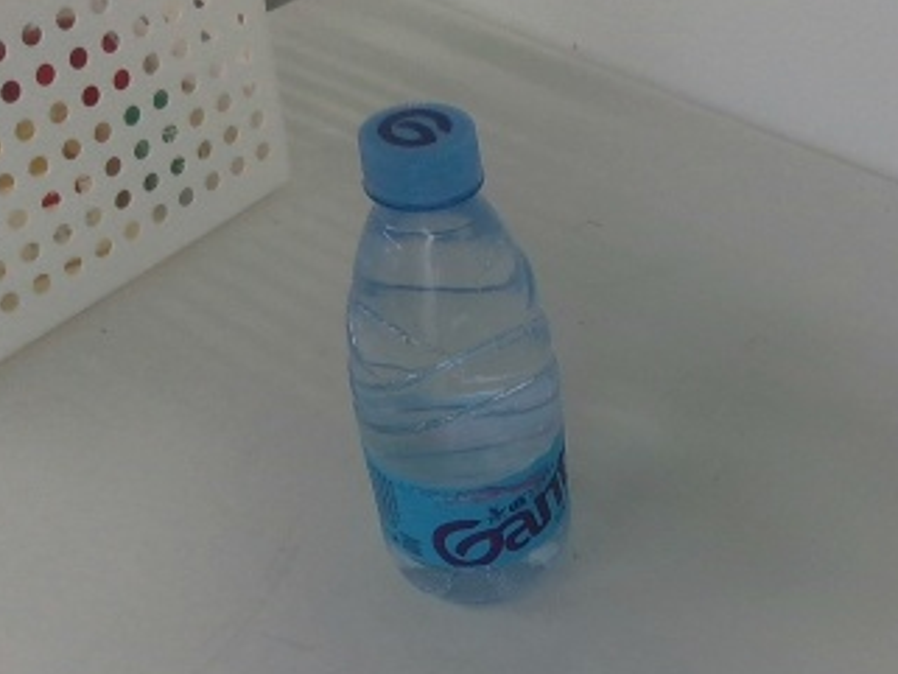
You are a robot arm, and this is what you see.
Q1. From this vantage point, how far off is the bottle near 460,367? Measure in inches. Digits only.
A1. 14.0

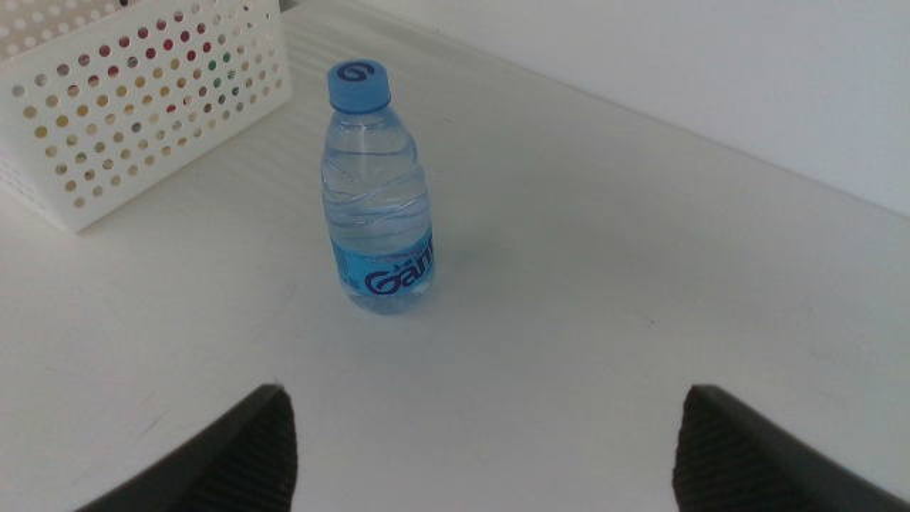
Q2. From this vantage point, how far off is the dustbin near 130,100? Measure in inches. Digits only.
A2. 18.5

